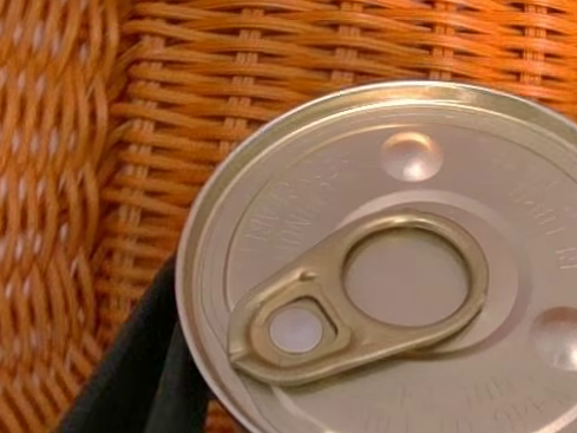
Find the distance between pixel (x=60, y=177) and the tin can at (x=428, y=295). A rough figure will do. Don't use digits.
one hundred ten millimetres
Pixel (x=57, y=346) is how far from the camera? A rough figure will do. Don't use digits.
one hundred eighty-three millimetres
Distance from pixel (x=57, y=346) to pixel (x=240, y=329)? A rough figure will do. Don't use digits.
ninety-two millimetres
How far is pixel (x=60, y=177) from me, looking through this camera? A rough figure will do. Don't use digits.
one hundred eighty-seven millimetres
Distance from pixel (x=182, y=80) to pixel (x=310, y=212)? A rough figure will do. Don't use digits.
ninety-two millimetres
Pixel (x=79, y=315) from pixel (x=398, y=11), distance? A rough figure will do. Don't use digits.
one hundred eight millimetres
